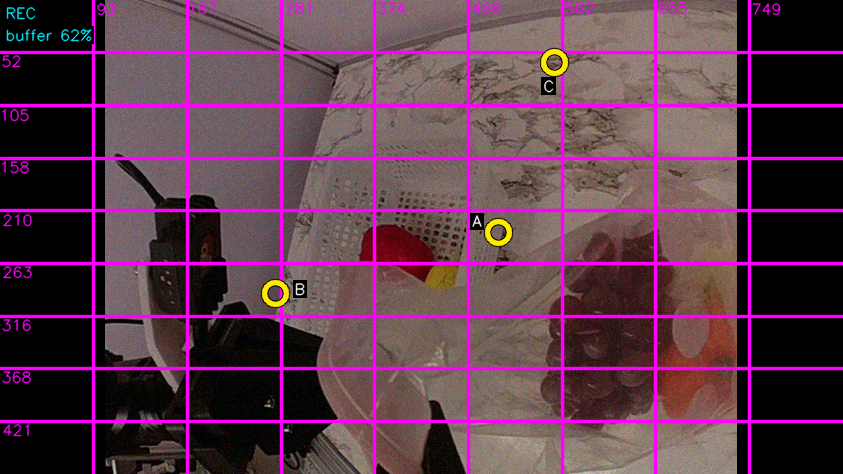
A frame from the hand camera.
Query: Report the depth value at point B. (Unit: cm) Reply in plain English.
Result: The camera sees point B at a depth of 82.4 cm.
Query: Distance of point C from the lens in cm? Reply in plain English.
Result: The range from the camera to point C is 37.3 cm.
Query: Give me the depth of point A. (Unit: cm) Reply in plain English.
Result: In camera coordinates, point A has a depth of 37.5 cm.
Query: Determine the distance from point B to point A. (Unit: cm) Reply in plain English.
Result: A string stretched from point B to point A would measure 64.3 cm.
